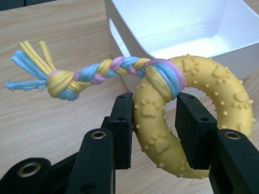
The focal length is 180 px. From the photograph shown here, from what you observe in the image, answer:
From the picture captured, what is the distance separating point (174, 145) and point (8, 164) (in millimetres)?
263

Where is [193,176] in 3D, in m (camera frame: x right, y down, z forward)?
(0.030, 0.037, 0.080)

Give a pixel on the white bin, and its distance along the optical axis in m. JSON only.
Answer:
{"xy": [193, 28], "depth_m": 0.384}

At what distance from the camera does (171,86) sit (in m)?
0.080

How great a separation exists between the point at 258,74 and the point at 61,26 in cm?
42.5

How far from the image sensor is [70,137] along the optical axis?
0.890 ft

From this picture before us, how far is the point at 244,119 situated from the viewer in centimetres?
7.8

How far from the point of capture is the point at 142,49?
0.165 m

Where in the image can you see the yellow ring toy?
(209,81)

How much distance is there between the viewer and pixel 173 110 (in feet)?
0.988

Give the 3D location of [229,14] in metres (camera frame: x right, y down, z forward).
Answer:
(0.201, -0.165, 0.341)

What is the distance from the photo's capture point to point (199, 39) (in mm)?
377

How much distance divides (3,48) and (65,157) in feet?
0.806

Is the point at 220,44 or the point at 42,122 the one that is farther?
the point at 220,44

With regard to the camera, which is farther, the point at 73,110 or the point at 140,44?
the point at 73,110

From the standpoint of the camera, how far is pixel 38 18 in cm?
38.5

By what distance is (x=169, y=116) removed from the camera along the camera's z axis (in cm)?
29.5

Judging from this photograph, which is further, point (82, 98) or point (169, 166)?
point (82, 98)

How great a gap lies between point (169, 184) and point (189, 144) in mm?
206
